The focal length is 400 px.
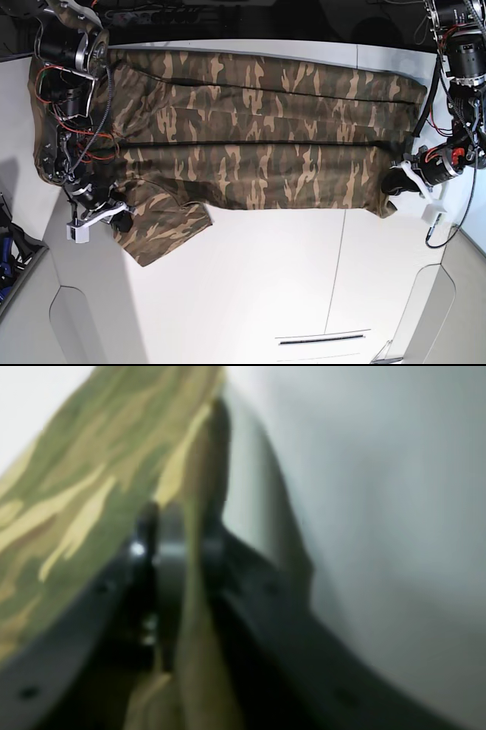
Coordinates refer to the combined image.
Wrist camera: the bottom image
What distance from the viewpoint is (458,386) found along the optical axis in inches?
4.41

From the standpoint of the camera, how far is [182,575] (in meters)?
0.091

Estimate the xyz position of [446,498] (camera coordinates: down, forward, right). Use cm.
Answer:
(-1.2, 10.5, 4.8)

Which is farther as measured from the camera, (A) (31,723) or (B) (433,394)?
(B) (433,394)

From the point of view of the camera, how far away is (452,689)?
9.3 centimetres

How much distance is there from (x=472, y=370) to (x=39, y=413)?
169mm

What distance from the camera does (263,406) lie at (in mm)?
133

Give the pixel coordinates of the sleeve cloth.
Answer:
[66,509]

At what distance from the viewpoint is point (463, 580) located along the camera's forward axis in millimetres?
99

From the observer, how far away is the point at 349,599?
106 millimetres

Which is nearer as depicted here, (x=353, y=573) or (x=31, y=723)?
(x=31, y=723)

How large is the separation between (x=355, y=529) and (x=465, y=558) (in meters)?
0.025

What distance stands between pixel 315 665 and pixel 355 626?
4.0 cm

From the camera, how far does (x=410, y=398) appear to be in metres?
0.116

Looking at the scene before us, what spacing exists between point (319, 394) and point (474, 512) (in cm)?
5.5

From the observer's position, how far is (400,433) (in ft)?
0.375

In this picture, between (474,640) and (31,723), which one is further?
(474,640)

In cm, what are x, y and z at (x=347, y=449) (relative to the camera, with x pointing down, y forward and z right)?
(-2.7, 11.8, 2.8)
